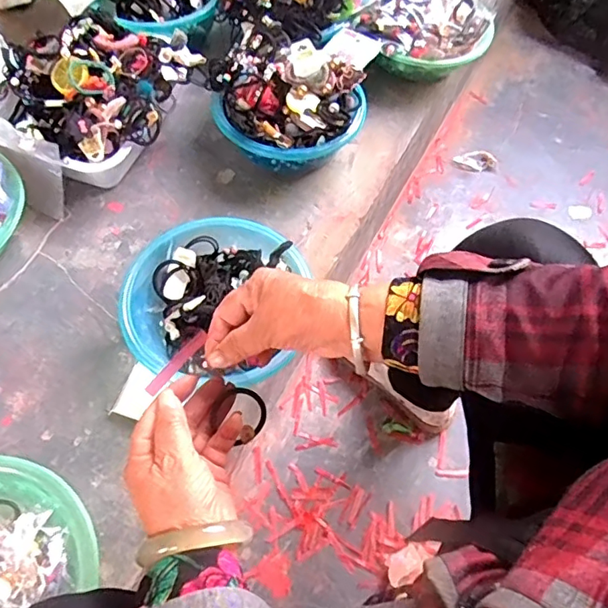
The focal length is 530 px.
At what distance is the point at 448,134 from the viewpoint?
3.772 ft

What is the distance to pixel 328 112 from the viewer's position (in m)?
0.747

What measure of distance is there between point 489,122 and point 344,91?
0.534m

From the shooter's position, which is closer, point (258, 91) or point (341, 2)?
point (258, 91)

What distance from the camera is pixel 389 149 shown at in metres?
0.854

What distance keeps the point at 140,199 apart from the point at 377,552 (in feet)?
1.994

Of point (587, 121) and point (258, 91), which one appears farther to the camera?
point (587, 121)

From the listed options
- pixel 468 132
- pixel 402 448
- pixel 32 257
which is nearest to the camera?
pixel 32 257

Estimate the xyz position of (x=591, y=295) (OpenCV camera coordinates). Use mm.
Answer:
(177, -5, 325)

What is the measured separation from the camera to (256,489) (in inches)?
30.13

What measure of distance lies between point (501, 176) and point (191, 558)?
100.6 cm

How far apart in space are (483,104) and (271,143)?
69.7 cm

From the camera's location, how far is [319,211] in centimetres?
78.8

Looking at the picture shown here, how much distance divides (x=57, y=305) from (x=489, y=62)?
44.06 inches

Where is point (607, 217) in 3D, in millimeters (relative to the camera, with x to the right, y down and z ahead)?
(609, -174, 1062)

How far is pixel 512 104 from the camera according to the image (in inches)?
47.80

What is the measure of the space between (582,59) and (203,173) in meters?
1.055

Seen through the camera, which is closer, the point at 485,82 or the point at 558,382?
the point at 558,382

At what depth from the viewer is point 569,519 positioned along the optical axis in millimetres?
242

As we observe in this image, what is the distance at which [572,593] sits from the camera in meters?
0.202

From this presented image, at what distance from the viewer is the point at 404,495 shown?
778 millimetres

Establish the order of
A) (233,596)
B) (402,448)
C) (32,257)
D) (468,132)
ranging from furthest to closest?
(468,132)
(402,448)
(32,257)
(233,596)

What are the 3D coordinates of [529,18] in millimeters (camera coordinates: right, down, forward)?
(561, -712, 1320)
